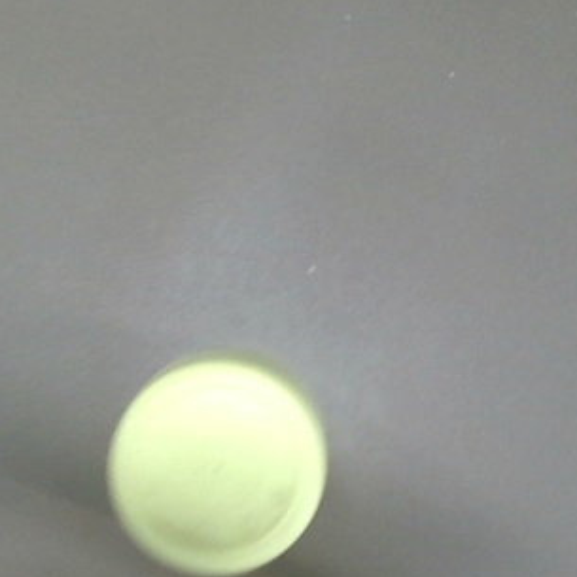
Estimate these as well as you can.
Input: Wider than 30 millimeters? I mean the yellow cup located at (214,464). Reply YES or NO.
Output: YES.
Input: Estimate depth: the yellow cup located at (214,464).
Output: 18.7 centimeters, roughly.
